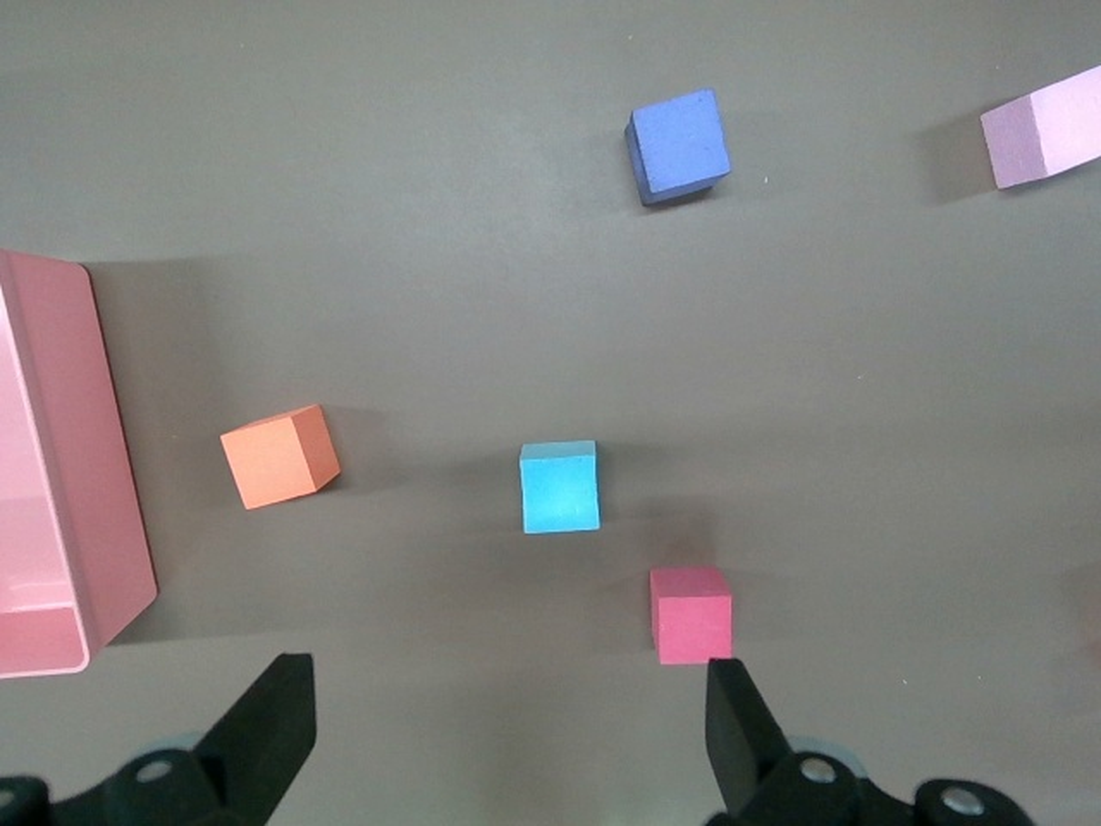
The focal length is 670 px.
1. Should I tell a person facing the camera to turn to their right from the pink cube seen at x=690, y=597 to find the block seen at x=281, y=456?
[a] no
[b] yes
b
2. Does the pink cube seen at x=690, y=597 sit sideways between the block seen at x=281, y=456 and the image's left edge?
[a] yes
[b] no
b
